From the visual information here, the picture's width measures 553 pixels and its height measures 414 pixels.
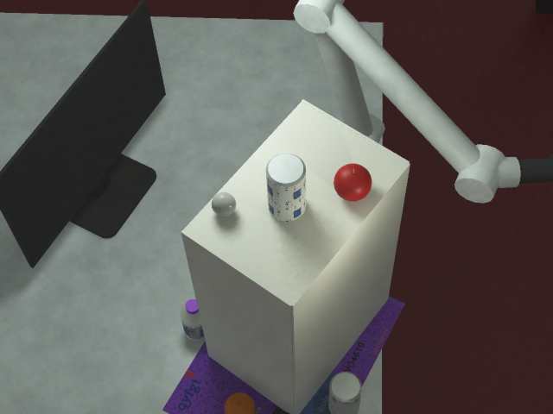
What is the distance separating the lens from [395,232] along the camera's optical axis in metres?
1.941

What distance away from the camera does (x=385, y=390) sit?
3.072 metres

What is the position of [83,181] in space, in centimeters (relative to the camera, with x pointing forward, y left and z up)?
(225.3, 44.3, 5.8)

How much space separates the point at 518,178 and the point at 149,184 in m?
0.921

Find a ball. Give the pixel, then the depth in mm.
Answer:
(224,203), 1674 mm

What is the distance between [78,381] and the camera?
215.3 cm

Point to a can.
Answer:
(345, 393)

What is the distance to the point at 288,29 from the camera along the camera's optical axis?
2.655m

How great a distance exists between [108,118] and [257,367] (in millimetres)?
673

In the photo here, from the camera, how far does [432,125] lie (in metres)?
1.907

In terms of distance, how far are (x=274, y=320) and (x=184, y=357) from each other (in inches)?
20.32

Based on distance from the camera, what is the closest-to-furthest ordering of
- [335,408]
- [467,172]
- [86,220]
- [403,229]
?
[467,172] → [335,408] → [86,220] → [403,229]

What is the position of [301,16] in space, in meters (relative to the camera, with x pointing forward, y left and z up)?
(1.932, -0.050, 0.375)

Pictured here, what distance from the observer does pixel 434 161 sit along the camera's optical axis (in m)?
3.506

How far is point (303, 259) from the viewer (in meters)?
1.661

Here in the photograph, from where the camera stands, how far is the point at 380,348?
7.132 ft

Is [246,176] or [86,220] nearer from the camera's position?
[246,176]

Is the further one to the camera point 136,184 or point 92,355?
point 136,184

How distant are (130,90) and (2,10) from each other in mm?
1894
